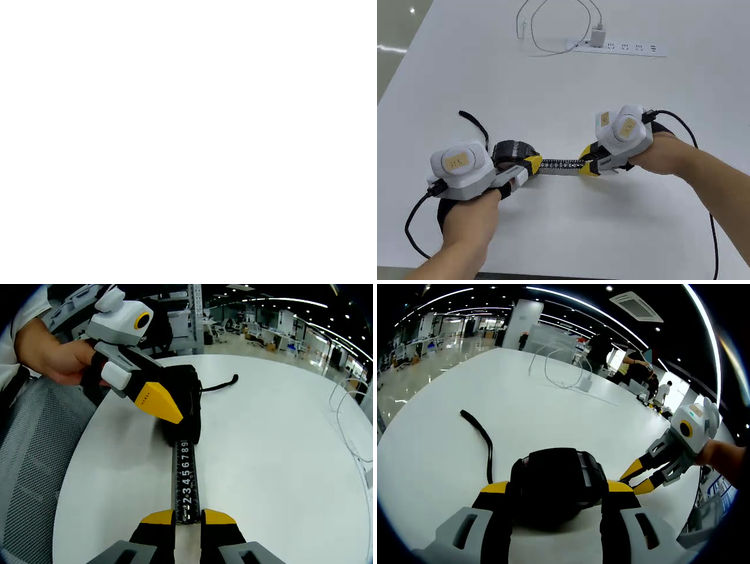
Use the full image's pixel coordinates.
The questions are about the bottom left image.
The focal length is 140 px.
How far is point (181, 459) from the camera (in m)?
0.144
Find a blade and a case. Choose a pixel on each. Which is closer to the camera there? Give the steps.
Blade: pixel (185, 483), depth ~ 12.5 cm
Case: pixel (185, 397), depth ~ 15.6 cm
Comparison: 12.5 < 15.6
Closer to the camera: blade
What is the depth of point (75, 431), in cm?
22.0
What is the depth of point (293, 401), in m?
0.239
